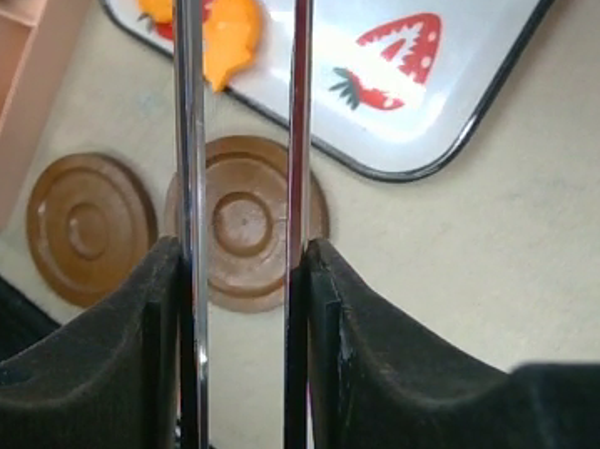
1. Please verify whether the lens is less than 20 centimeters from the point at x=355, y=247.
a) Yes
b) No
b
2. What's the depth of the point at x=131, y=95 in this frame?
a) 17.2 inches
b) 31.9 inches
a
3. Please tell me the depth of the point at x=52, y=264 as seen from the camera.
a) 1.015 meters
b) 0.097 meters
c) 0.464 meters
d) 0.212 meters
c
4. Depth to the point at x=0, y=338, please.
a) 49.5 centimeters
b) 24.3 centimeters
a
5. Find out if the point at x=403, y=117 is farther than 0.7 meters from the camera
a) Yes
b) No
b
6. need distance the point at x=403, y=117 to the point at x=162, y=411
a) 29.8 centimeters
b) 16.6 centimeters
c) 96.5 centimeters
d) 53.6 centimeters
a
